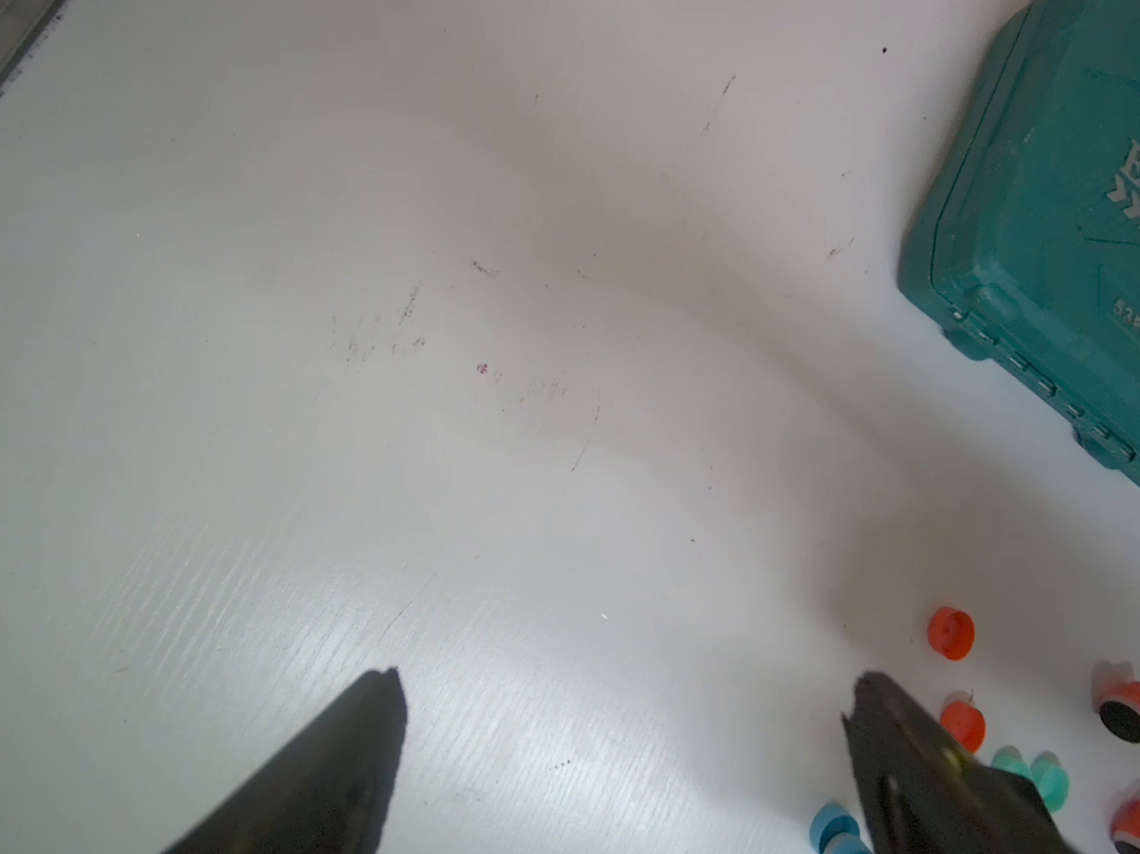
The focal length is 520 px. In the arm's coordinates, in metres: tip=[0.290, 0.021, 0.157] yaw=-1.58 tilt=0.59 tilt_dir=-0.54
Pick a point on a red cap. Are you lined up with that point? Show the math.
Red cap: pixel (951, 627)
Going straight down, the gripper lands at: (522, 536)
Gap right in the picture ≈ 0.244 m
Gap up in the picture ≈ -0.065 m
Picture right, in the arm's axes = (cos(yaw), sin(yaw)) = (cos(-1.58), sin(-1.58)) = (-0.009, -1.000)
Picture up, in the arm's axes = (-sin(yaw), cos(yaw)) = (1.000, -0.009)
Move = gap right · picture right + gap up · picture up = 0.244 · (-0.009, -1.000) + (-0.065) · (1.000, -0.009) = (-0.067, -0.243) m
Target = tip + move = (0.290, 0.021) + (-0.067, -0.243) = (0.223, -0.222) m
Length of the move = √((-0.067)² + (-0.243)²) = 0.252 m
Lined up (within 0.02 m)? 0.252 ≥ 0.02, so no
